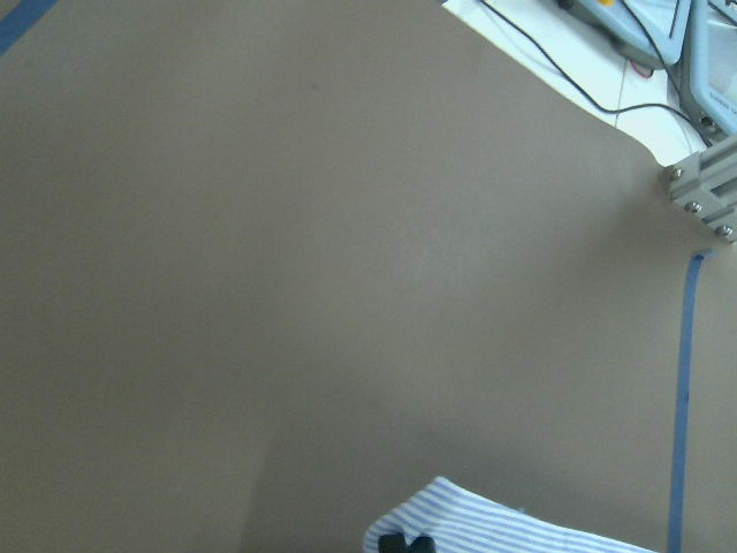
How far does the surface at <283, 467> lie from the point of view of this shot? Somewhere near 215 millimeters.
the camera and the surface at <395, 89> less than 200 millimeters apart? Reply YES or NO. NO
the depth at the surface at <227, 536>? Depth: 198 millimeters.
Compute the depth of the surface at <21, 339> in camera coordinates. Depth: 193 millimeters.
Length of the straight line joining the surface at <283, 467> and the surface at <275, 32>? Close to 228 millimeters.
